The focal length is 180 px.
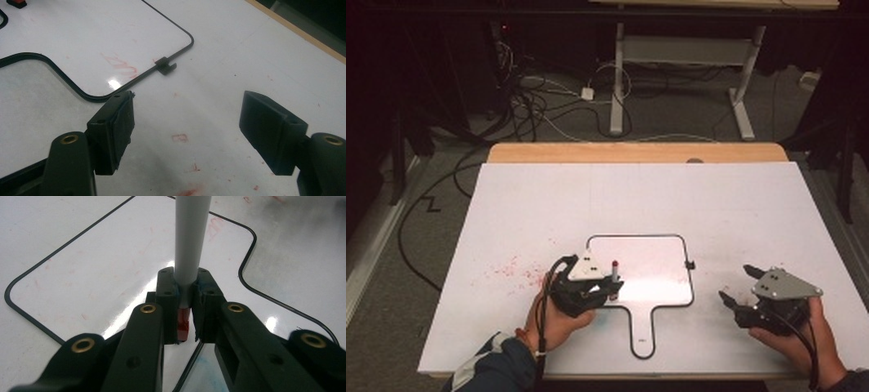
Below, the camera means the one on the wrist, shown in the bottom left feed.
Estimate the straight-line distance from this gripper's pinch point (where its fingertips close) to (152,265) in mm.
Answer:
69

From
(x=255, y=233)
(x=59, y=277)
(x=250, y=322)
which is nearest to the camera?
(x=250, y=322)

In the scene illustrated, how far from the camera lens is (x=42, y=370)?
0.119 m

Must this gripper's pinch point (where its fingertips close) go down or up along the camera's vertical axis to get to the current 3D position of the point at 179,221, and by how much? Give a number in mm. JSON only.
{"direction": "up", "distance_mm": 25}

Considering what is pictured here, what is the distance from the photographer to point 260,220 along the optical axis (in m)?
0.224

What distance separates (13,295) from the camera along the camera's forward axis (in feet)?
0.471

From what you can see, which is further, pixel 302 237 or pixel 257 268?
pixel 302 237

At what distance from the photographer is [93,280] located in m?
0.156

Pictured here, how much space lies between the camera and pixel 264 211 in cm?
23.5

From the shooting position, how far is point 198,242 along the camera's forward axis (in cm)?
7.7

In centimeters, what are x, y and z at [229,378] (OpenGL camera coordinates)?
(2.2, -3.3, -6.9)

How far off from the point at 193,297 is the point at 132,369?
6.1cm

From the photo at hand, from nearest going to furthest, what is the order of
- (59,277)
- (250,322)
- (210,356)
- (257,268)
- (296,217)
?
(250,322)
(210,356)
(59,277)
(257,268)
(296,217)

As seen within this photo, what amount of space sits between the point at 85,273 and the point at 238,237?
165 millimetres

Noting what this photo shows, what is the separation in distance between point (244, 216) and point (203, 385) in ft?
0.671

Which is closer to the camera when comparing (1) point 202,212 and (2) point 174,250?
(1) point 202,212

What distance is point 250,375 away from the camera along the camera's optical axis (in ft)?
0.169

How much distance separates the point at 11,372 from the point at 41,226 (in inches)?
5.94

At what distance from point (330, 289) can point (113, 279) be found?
0.207 metres

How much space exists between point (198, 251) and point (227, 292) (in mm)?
87

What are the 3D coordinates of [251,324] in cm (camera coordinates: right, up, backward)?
(2.9, -1.1, -6.5)

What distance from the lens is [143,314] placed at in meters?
0.072

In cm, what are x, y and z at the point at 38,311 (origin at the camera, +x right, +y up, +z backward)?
(-10.5, -1.4, -13.8)

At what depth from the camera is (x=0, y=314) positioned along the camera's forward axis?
137 mm

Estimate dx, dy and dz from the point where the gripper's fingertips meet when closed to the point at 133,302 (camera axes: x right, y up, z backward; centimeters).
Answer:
(-3.8, -1.2, -3.9)

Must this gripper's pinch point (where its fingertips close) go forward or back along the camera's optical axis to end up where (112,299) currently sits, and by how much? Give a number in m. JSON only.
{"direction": "forward", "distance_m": 0.039}
